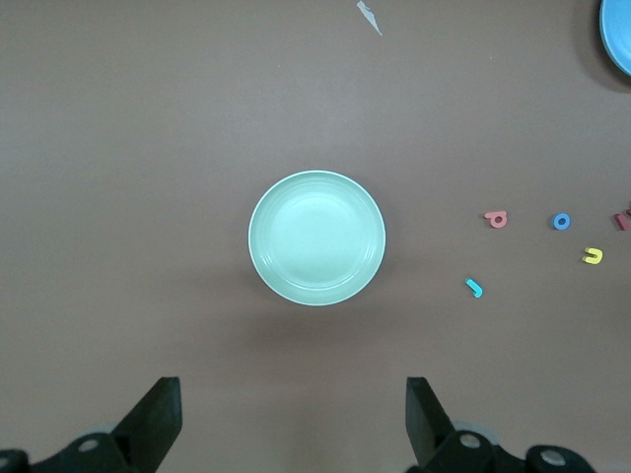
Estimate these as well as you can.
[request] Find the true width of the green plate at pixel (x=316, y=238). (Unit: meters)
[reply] Somewhere near 0.197 meters.
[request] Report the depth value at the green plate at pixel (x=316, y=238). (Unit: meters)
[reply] Maybe 0.573 meters.
